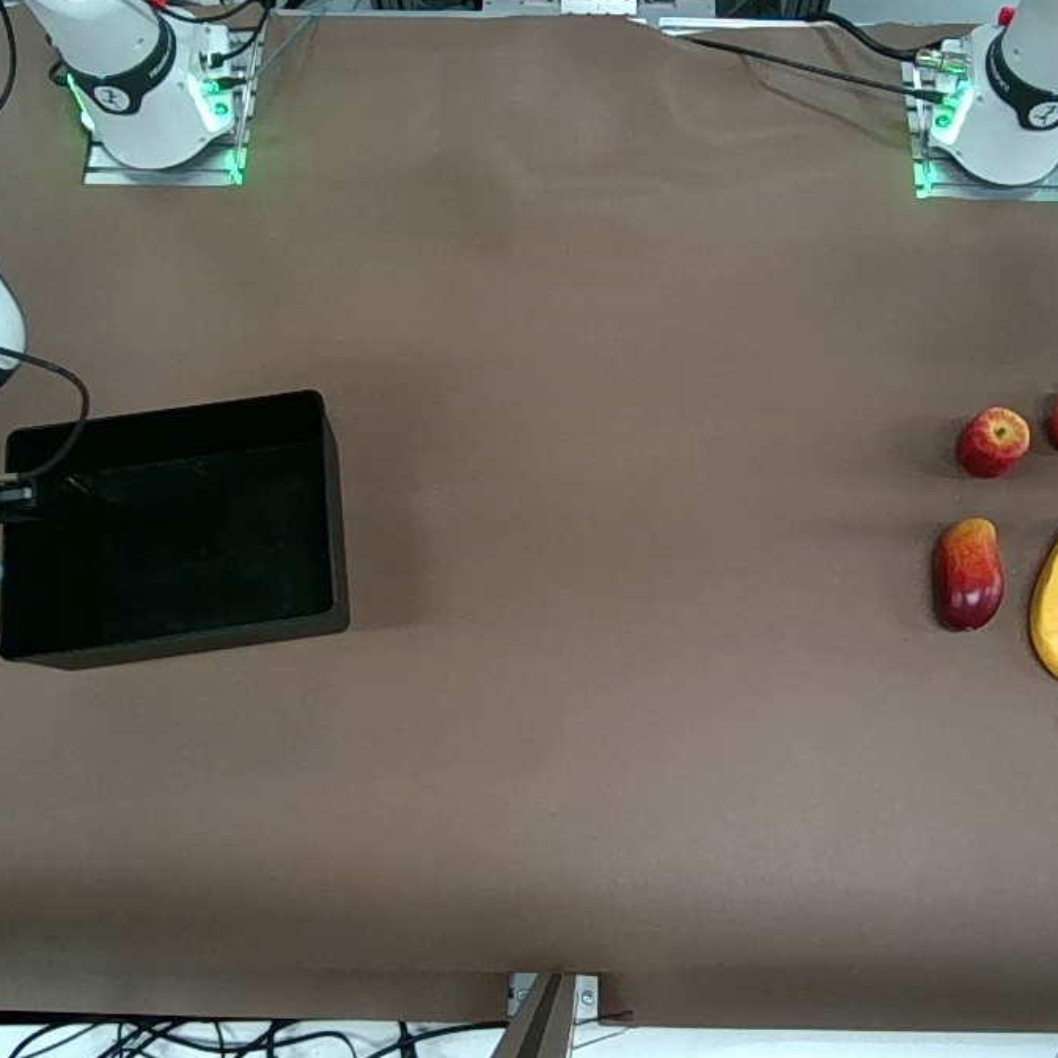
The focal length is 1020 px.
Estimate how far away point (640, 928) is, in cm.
98.5
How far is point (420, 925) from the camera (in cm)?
98.7
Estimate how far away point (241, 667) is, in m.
1.07
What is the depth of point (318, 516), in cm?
111.3
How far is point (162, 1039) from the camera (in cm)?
95.7
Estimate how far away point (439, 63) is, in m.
1.31
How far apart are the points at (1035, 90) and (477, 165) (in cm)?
64.0
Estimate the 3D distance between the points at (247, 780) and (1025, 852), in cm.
77.5
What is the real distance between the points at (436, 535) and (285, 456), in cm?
19.4
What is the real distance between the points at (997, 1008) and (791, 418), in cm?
62.7
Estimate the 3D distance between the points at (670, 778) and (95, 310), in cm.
85.1
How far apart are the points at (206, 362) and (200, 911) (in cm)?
59.8
